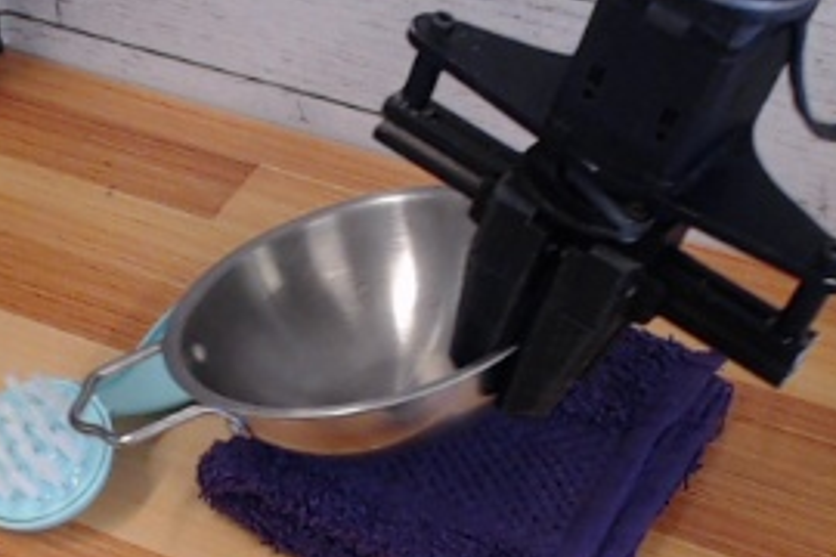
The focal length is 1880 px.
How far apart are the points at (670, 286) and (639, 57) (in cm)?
5.0
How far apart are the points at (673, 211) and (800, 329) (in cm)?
3.5
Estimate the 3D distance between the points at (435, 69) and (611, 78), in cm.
4.6
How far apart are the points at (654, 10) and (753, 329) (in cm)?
6.7
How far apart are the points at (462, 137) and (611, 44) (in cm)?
4.7
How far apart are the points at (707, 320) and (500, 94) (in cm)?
6.1
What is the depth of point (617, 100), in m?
0.357
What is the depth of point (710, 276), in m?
0.378
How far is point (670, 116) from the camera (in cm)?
35.2
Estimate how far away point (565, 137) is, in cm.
36.7
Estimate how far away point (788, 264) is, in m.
0.358
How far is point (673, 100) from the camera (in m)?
0.350
